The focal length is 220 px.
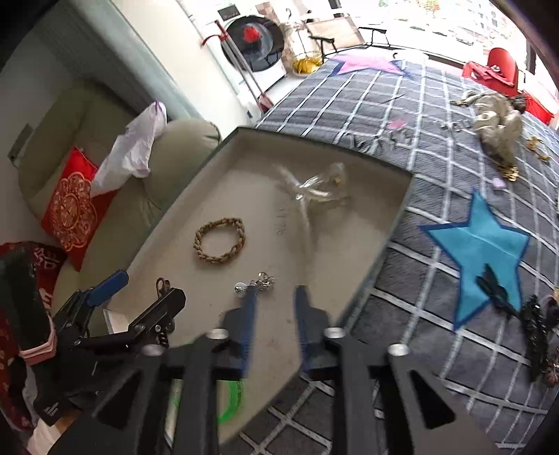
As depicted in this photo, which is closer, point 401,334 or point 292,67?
point 401,334

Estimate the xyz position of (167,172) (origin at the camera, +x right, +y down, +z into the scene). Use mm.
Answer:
(-250, -158, 447)

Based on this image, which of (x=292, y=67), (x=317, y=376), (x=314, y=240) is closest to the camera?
(x=317, y=376)

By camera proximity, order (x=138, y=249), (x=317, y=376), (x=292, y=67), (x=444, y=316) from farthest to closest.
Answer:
1. (x=292, y=67)
2. (x=138, y=249)
3. (x=444, y=316)
4. (x=317, y=376)

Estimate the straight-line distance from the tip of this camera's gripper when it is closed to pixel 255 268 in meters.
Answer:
0.055

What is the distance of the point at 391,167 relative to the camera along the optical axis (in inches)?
5.63

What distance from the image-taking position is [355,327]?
13.5 cm

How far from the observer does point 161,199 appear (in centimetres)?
45.3

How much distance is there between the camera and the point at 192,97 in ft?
2.532

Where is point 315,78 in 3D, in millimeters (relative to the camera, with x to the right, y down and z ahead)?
(78, -293, 309)

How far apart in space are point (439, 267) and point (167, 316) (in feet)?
0.673

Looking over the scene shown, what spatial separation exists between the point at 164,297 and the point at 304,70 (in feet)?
6.685

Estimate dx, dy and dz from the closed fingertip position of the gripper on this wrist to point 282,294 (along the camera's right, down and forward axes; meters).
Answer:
(0.006, 0.006, 0.034)

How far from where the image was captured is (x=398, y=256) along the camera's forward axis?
0.145 metres

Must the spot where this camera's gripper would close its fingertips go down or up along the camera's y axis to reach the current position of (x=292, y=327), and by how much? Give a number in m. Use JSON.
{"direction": "down", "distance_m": 0.028}

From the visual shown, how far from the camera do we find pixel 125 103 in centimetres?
67.2

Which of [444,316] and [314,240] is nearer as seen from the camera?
[444,316]

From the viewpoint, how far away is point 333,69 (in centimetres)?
31.3

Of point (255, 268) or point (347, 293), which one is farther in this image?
point (255, 268)

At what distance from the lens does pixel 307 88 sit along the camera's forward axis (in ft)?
0.972

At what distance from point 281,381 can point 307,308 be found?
3.14 inches

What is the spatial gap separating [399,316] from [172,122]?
2.249 ft

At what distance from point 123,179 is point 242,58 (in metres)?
0.843

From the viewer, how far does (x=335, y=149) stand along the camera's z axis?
6.75 inches

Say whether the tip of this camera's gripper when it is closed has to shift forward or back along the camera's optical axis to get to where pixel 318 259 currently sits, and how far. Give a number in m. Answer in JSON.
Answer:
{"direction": "forward", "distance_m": 0.036}

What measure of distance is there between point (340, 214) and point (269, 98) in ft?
3.766

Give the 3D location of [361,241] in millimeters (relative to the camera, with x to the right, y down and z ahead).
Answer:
(69, 2, 158)
